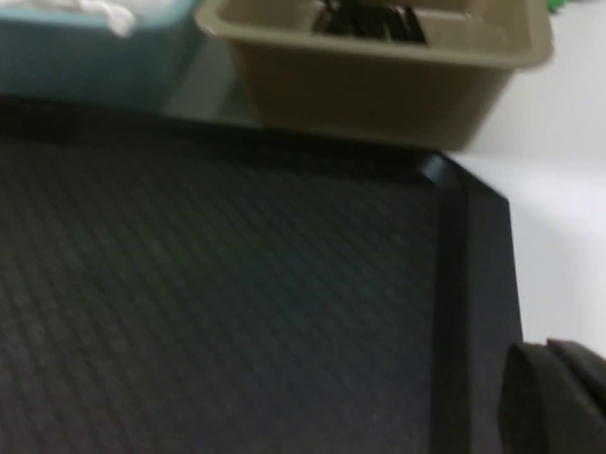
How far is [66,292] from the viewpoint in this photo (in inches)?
12.45

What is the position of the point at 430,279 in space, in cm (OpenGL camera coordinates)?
(7.1, -2.9, -31.6)

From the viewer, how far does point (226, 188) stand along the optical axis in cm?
37.9

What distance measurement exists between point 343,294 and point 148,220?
0.132 m

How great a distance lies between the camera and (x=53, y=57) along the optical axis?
1.320 feet

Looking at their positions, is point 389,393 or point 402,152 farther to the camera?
point 402,152

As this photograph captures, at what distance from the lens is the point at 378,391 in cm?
26.3

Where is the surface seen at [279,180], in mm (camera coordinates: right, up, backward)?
(-15, 31, -384)

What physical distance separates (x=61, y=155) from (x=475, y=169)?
288mm

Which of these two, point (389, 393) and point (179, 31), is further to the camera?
point (179, 31)

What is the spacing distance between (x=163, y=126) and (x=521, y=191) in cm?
25.5

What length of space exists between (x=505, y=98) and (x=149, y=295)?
1.067 feet

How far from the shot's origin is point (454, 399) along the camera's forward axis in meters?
0.247

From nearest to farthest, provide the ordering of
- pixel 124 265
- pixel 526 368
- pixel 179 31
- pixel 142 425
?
1. pixel 526 368
2. pixel 142 425
3. pixel 124 265
4. pixel 179 31

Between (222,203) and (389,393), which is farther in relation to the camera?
(222,203)

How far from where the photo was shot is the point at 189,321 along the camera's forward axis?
29.9 cm

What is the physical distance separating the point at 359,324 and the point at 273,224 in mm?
91

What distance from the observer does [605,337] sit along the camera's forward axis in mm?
292

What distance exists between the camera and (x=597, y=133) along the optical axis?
0.428 m

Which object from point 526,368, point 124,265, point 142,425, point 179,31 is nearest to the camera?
point 526,368

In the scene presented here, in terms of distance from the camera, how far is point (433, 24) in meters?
0.550

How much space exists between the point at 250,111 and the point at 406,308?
0.220m

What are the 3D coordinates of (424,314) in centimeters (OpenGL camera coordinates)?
(6.4, -4.6, -29.7)
